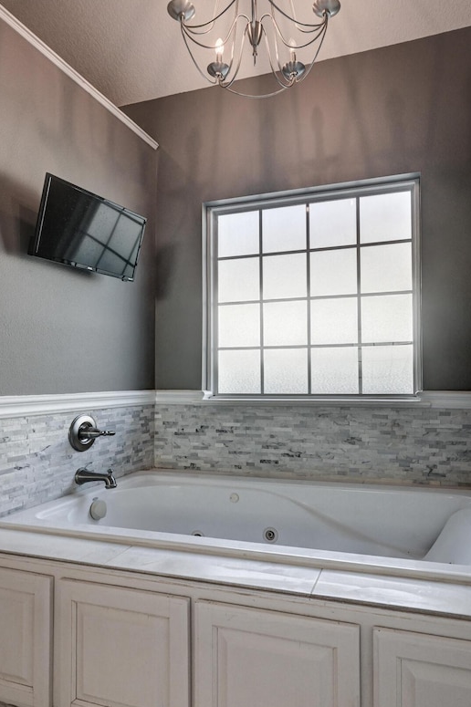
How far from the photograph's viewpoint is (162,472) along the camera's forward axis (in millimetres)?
2755

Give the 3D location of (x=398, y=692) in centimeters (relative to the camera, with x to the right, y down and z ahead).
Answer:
(39, 81, 113)

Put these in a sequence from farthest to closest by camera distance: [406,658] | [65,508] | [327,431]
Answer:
[327,431] > [65,508] > [406,658]

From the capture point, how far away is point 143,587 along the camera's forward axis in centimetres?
138

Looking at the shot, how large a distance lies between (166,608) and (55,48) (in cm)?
275

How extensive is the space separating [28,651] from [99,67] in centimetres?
283

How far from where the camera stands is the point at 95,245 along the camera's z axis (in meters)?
2.25

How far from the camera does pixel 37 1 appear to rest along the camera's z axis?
2235 millimetres

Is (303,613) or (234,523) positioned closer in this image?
(303,613)

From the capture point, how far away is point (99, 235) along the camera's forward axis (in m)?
2.26

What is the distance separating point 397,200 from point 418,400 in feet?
3.57

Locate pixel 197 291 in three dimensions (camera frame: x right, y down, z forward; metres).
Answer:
(-0.23, -0.38, 2.90)

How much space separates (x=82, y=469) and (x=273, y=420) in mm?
1020

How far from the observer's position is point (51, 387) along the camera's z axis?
2162 mm

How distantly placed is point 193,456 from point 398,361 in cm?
129

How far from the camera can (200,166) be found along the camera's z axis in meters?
2.90

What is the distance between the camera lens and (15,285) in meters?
1.99

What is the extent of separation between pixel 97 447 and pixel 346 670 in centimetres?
163

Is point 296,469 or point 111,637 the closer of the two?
point 111,637

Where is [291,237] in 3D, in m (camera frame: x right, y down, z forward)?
(0.33, -0.68, 2.77)

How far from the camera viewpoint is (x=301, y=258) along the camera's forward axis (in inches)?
108

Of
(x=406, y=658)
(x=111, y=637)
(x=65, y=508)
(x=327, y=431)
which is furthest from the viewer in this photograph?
(x=327, y=431)

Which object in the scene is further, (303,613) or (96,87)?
(96,87)
